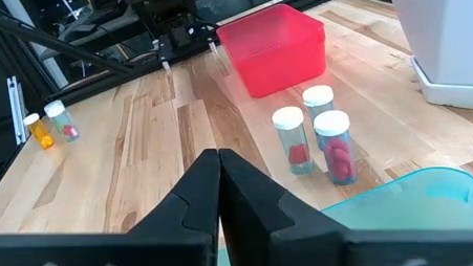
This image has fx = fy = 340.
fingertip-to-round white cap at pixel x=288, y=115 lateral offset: right 7.6 centimetres
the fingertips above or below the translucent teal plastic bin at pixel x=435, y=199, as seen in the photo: above
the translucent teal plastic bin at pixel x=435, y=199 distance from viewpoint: 19.5 centimetres
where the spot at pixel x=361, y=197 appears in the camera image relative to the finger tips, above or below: below
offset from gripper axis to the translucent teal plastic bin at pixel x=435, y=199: right 13.1 centimetres, down 6.4 centimetres
